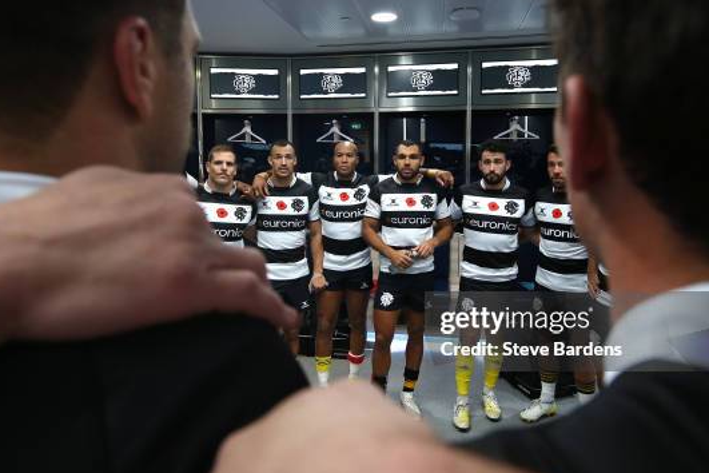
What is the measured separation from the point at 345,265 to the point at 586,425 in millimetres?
3601

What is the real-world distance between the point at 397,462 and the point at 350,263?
3.69 metres

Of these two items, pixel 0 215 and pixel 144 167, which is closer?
pixel 0 215

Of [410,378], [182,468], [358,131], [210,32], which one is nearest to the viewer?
[182,468]

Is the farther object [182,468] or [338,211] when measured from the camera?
[338,211]

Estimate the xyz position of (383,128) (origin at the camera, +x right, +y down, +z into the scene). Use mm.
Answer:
(320, -1173, 5832)

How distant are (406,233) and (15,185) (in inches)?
132

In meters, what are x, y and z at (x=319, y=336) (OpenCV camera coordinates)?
(-0.26, 0.74, 3.93)

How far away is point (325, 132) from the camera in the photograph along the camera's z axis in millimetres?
5988

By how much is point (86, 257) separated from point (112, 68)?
8.8 inches

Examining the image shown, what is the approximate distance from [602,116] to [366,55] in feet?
17.8

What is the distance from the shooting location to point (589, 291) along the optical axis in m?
3.56

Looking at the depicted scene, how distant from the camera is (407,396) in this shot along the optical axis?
11.9 feet

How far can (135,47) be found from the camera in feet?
1.76

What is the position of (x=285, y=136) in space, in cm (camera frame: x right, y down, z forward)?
(-79, -112, 603)

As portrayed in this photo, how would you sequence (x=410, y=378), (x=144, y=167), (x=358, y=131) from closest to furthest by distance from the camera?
1. (x=144, y=167)
2. (x=410, y=378)
3. (x=358, y=131)

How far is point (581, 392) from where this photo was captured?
3.54 meters

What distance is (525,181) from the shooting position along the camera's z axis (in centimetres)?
560

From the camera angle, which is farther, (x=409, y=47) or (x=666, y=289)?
(x=409, y=47)

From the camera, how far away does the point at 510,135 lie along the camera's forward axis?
5.52 meters

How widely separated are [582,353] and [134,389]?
3660 mm

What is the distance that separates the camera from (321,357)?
3949 mm

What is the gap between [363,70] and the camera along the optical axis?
5.56 m
